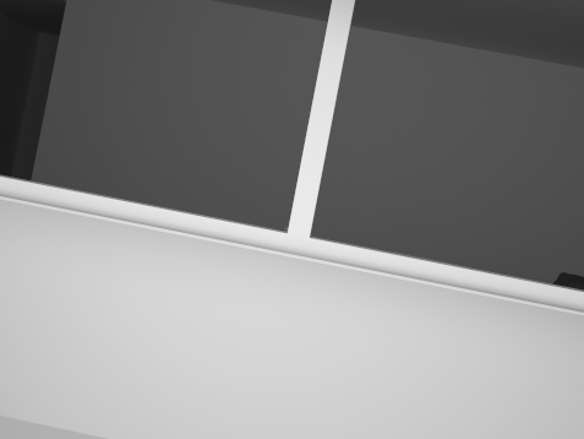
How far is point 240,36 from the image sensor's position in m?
9.50

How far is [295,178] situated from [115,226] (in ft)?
17.7

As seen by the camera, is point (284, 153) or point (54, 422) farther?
point (284, 153)

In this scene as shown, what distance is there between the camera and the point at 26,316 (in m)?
4.22

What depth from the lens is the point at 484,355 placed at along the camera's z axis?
4152 mm

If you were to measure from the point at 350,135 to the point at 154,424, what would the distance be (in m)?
5.59

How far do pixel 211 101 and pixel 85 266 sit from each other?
17.9ft

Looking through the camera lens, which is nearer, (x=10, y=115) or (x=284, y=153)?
(x=284, y=153)

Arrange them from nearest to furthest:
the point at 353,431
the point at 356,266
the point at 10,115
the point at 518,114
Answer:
the point at 356,266
the point at 353,431
the point at 518,114
the point at 10,115

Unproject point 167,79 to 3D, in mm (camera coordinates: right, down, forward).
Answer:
(-1116, -1251, 9542)

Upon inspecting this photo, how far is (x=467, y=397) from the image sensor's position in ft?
13.7

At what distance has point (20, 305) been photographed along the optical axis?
422 centimetres

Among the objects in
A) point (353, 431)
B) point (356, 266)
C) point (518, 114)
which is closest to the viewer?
point (356, 266)

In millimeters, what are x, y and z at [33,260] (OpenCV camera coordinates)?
(-1011, 160, 4214)

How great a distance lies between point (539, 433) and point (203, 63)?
605 centimetres

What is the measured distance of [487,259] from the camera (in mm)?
9483

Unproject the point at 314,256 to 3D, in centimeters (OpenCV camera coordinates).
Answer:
(8, 13, 381)

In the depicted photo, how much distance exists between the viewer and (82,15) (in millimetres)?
9551

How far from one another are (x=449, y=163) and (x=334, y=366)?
18.1 feet

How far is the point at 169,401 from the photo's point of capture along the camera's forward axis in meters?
4.21

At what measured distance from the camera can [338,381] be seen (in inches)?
165

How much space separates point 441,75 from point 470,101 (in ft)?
1.12
